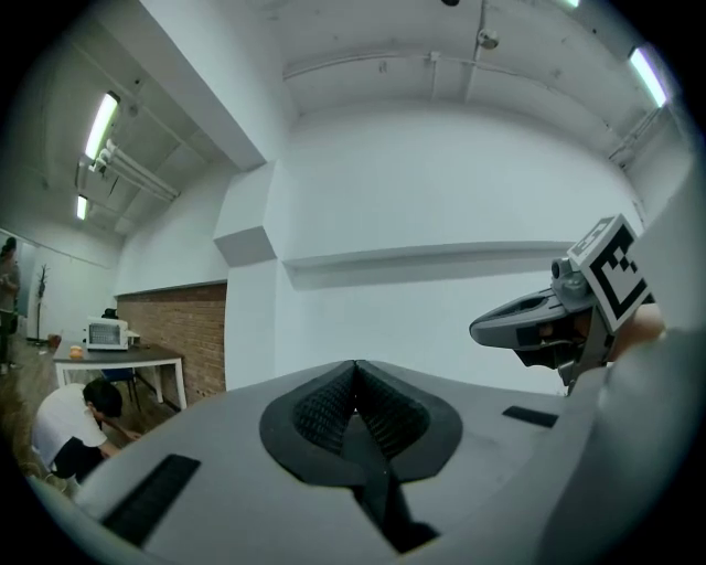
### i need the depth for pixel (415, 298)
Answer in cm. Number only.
89

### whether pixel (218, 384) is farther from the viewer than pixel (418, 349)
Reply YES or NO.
YES

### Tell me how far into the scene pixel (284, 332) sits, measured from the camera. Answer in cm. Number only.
90

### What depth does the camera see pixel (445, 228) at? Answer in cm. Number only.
79

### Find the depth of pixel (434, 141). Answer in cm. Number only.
92

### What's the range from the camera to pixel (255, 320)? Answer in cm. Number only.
87

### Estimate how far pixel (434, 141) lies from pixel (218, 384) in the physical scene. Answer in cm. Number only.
261

